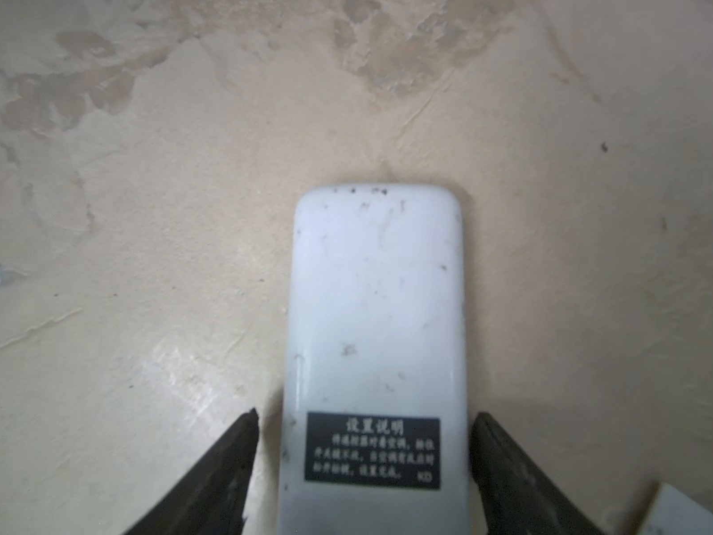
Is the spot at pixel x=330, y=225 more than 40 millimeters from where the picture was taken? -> Yes.
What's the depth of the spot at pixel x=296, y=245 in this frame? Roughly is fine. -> ~97 millimeters.
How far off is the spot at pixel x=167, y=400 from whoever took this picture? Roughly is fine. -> ~109 millimeters.
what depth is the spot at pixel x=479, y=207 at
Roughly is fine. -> ~108 millimeters.
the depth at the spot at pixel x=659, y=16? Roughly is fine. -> ~111 millimeters.
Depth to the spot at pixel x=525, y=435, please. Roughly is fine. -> ~97 millimeters.
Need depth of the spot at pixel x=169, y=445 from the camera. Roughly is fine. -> ~106 millimeters.
